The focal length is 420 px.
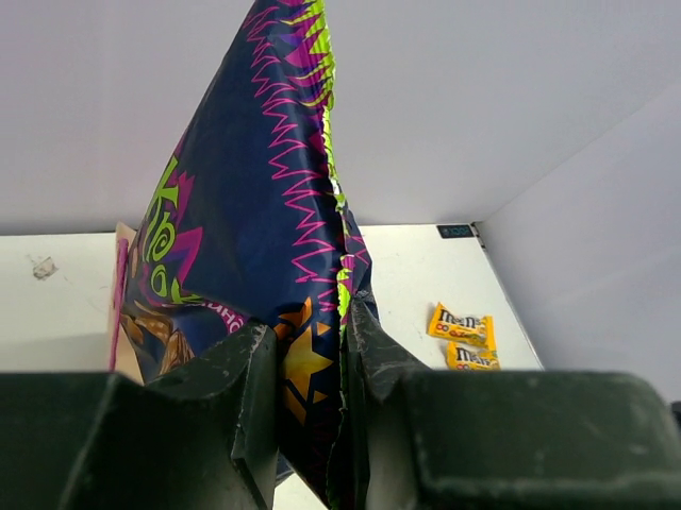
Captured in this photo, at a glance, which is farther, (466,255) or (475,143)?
(466,255)

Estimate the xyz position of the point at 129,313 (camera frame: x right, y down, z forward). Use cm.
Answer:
(-11.1, 3.0, 22.6)

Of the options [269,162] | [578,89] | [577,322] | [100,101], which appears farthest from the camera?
[577,322]

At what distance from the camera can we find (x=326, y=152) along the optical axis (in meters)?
0.14

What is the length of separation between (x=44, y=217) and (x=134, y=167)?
14.7 centimetres

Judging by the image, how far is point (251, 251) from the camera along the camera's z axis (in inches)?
5.43

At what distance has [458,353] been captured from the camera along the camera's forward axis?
0.75m

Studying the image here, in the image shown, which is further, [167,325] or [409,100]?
[409,100]

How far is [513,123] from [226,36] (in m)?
0.47

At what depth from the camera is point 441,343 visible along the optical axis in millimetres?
760

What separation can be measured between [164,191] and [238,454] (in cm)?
15.1

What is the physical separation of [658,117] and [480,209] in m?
0.35

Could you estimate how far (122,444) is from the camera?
0.04 m

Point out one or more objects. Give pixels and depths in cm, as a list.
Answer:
- blue-purple pack (246,235): 14.1 cm

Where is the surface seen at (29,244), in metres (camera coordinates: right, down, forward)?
(-0.389, -0.018, 0.530)

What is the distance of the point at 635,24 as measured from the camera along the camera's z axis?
53.3 centimetres

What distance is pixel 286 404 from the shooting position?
12.1 cm

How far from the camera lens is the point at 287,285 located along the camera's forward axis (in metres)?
0.13
